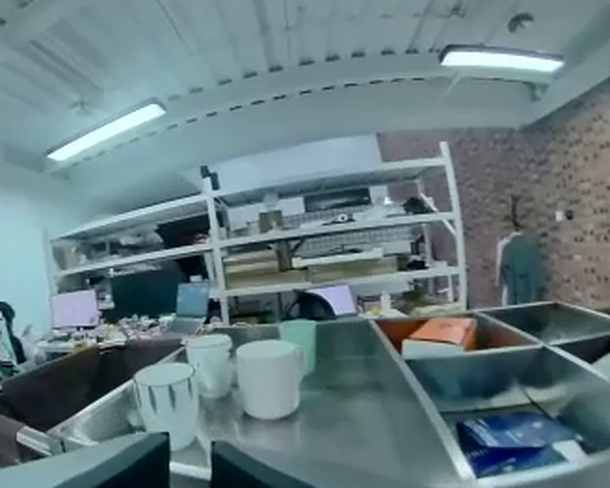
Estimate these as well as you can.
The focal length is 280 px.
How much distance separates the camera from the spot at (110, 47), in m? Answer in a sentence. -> From the lens, the spot at (110, 47) is about 1.52 m away.
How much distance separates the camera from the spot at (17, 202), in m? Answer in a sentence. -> From the lens, the spot at (17, 202) is about 1.89 m away.
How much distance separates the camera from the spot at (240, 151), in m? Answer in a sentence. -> From the lens, the spot at (240, 151) is about 3.08 m away.
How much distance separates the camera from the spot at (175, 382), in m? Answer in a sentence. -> From the lens, the spot at (175, 382) is about 0.26 m away.
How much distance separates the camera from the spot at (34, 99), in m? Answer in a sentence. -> From the lens, the spot at (34, 99) is about 1.54 m away.
